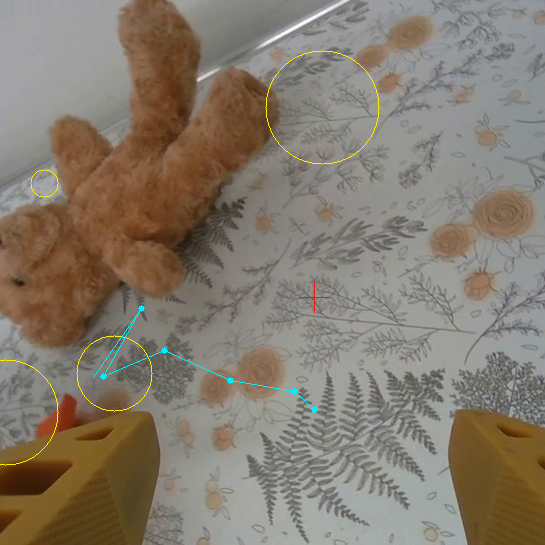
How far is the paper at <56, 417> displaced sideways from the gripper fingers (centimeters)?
Lining my fingers up with the paper at <56, 417> takes a sideways move of 20.7 cm to the left.
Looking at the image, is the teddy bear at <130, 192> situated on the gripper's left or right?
In the photo, the teddy bear at <130, 192> is found to the left of the gripper.
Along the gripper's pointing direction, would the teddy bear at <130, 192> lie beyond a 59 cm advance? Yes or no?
No.
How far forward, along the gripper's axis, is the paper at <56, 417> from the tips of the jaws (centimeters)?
For the fingertips to be even with the paper at <56, 417>, the arm must advance 21.4 cm.
